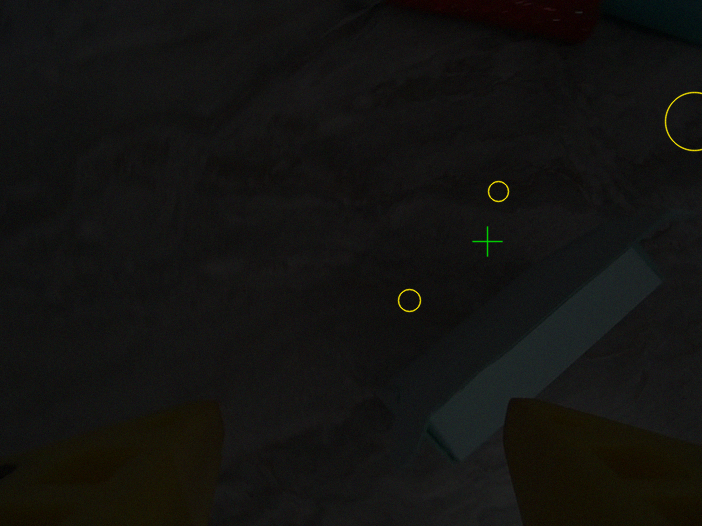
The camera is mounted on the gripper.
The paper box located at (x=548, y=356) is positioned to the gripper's right.
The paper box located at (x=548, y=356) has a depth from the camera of 0.21 metres.
